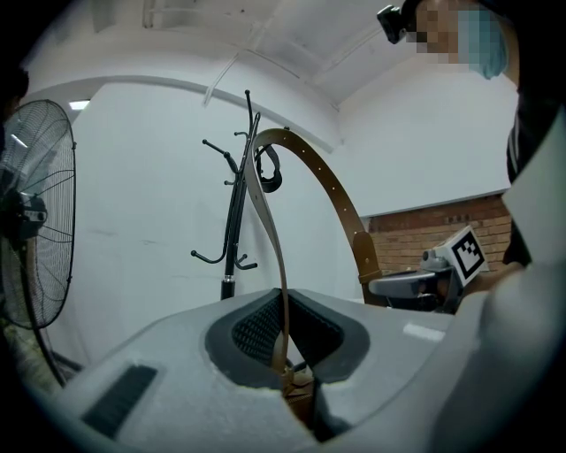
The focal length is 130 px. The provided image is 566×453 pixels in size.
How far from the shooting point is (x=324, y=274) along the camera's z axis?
1070 millimetres

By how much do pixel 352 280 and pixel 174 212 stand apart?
4.567ft

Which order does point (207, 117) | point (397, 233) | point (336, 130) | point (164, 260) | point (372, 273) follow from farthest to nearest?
point (336, 130) > point (397, 233) > point (207, 117) > point (164, 260) > point (372, 273)

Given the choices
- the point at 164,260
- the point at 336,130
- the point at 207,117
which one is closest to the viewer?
the point at 164,260

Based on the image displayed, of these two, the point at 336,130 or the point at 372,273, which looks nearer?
the point at 372,273

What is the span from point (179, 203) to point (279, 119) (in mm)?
1034

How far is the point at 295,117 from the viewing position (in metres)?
1.060

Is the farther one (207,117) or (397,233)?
(397,233)

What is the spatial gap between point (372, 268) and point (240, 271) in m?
0.689

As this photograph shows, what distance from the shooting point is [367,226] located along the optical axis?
1.214 metres

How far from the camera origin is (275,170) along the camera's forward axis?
1.868 feet

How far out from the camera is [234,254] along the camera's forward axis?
44.8 cm

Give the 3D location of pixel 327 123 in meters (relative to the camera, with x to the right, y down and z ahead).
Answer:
(0.533, -1.236, 1.349)

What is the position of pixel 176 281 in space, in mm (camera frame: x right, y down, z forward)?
(-538, 285, 535)

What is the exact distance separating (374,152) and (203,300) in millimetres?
1840

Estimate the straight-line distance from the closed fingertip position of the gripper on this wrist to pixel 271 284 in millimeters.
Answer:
784

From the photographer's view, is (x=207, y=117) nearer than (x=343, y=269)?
Yes

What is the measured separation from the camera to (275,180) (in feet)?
1.833

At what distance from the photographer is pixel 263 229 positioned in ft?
2.720

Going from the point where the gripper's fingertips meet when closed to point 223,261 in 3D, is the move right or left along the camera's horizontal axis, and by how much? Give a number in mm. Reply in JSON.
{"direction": "left", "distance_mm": 338}

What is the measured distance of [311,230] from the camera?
104.9 centimetres

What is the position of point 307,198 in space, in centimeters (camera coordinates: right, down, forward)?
(19.2, -21.6, 106.4)

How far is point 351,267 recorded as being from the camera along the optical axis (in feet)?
3.608

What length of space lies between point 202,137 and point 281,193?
2.118ft

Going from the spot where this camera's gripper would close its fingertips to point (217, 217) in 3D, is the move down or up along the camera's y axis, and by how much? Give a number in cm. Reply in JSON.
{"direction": "up", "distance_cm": 9.7}

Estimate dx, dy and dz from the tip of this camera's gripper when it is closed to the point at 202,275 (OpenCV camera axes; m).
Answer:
(-0.434, 0.211, 0.500)

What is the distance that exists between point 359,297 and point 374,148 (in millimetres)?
1467
